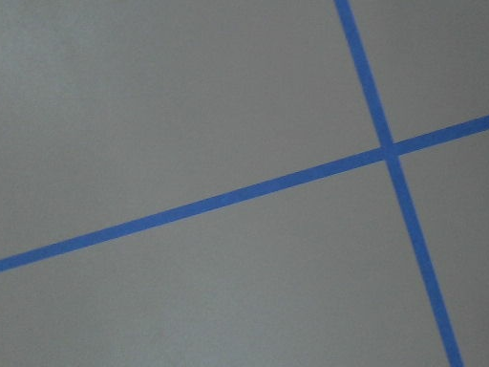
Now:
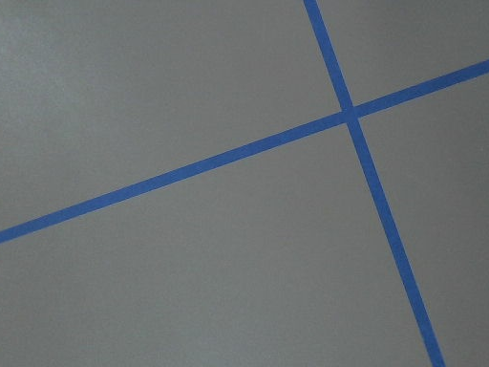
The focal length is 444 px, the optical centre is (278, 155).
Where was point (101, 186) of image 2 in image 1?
[120, 216]
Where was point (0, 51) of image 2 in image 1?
[8, 65]
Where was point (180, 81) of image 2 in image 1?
[204, 107]
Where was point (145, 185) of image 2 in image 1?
[166, 217]
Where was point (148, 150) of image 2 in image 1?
[169, 180]
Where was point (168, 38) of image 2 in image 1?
[191, 59]
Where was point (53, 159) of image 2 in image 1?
[68, 184]
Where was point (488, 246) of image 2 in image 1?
out of view
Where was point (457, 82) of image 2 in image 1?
out of view
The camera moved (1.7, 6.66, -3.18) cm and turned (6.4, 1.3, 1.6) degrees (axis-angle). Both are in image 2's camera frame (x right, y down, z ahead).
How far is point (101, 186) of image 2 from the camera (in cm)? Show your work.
In image 1: (120, 216)
Lens distortion: small
Without the rotation = (120, 216) rotated by (-6.4, -1.3, -1.6) degrees = (107, 273)
Disparity in y = 273 − 186 = 87 px
Pixels from centre = 273 − 155 = 118 px
Depth = (focal length × move down − pixels from centre × move ahead) / disparity = (444 × 6.66 − 118 × (-3.18)) / 87 = (2957.04 − (-375.24)) / 87 = 3332.28 / 87 = 38.3 cm
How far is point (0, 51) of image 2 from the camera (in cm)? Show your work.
In image 1: (8, 65)
Lens distortion: small
Without the rotation = (8, 65) rotated by (-6.4, -1.3, -1.6) degrees = (-3, 122)
Disparity in y = 122 − 51 = 71 px
Pixels from centre = 122 − 155 = -33 px
Depth = (focal length × move down − pixels from centre × move ahead) / disparity = (444 × 6.66 − (-33) × (-3.18)) / 71 = (2957.04 − 104.94) / 71 = 2852.1 / 71 = 40.2 cm
